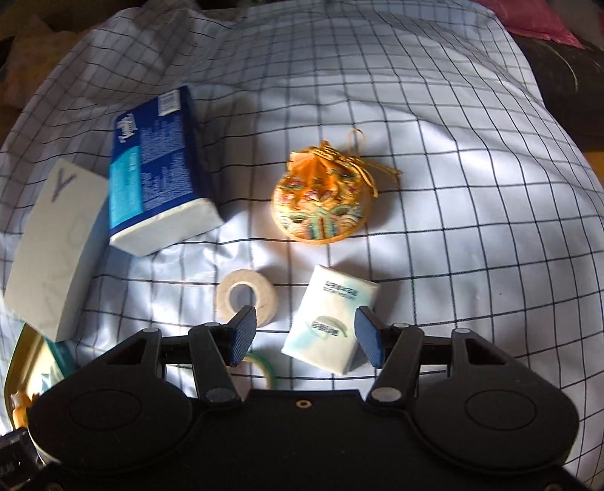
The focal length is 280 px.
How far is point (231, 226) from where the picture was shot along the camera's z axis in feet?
0.830

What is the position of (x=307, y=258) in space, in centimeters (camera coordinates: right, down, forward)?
(0.2, 0.9, 24.4)

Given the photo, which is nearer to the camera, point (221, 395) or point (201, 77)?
point (221, 395)

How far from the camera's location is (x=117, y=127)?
23.5 cm

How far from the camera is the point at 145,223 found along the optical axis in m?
0.202

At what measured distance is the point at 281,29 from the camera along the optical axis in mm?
403

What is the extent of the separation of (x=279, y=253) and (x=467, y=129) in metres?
0.243

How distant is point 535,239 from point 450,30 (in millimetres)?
512

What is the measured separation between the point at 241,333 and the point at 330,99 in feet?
0.915

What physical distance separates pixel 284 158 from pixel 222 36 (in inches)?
17.78

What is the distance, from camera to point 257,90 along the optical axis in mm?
307

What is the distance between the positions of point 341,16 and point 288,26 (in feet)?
0.351

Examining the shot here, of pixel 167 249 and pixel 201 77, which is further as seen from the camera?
pixel 201 77

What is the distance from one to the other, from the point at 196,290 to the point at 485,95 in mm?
412

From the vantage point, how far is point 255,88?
0.313 metres

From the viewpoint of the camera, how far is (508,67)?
37.5cm

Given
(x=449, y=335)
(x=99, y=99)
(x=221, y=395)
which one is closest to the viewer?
(x=221, y=395)

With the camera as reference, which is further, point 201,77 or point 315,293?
point 201,77

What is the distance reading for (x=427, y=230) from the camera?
23.2 cm

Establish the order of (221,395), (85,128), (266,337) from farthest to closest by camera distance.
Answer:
(85,128) > (266,337) > (221,395)

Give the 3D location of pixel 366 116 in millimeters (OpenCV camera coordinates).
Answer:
(64, -137, 268)

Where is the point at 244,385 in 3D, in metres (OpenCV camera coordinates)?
(-0.053, 0.119, 0.220)

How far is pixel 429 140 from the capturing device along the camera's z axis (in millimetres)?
252
